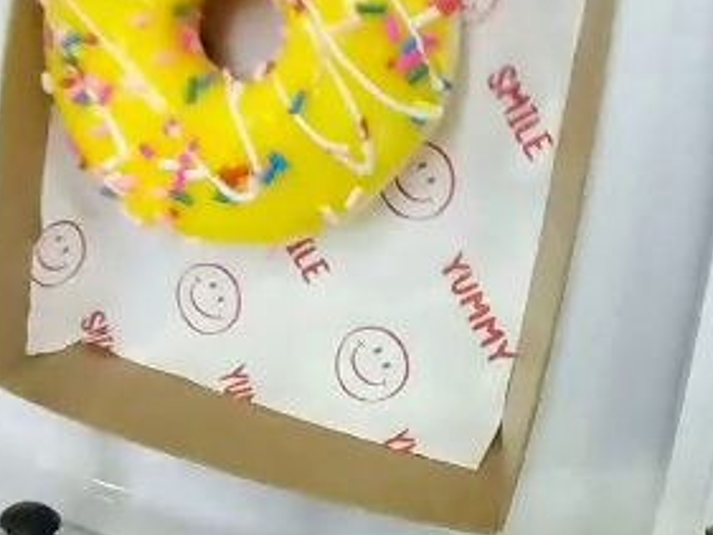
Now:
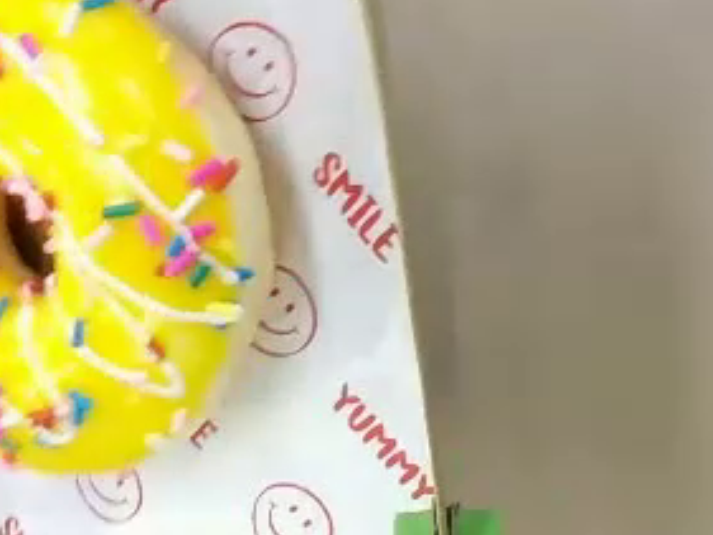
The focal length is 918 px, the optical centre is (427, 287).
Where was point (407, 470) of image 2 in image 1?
moved
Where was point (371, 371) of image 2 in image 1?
moved
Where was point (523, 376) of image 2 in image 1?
out of view
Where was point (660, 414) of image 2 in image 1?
out of view
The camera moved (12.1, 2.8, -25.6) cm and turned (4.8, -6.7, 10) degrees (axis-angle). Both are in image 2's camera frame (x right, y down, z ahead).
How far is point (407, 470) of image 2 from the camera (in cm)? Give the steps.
Match in image 1: it moved, so can't triangulate
Depth by eye ≈ 17.7 cm
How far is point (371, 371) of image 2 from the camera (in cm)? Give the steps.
Match in image 1: it moved, so can't triangulate
Depth by eye ≈ 17.6 cm
